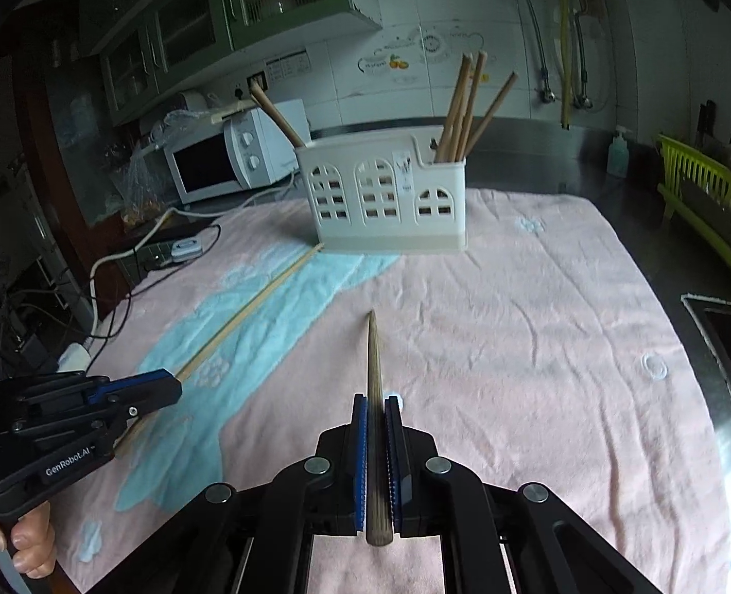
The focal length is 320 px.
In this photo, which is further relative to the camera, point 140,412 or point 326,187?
point 326,187

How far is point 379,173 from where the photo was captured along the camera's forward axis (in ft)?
1.09

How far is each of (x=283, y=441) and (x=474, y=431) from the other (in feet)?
0.43

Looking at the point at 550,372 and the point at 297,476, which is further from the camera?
the point at 550,372

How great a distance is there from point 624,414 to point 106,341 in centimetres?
60.6

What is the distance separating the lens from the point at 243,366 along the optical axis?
270 millimetres

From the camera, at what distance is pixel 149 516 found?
6.00 inches

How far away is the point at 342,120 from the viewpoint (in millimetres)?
1038

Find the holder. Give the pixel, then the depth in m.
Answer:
(383,202), 0.353 m

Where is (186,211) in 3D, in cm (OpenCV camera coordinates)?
(-58.9, -29.2, 90.1)

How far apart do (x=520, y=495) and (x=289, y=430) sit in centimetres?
18.2

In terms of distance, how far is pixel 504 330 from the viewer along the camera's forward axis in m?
0.25

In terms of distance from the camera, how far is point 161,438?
214mm

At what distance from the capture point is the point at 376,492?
83 mm

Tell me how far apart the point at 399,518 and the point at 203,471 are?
193mm

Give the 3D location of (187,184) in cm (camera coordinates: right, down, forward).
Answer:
(-63.4, -41.6, 95.9)

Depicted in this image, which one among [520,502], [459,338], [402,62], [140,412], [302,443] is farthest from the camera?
[402,62]

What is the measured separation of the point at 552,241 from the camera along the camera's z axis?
358 mm
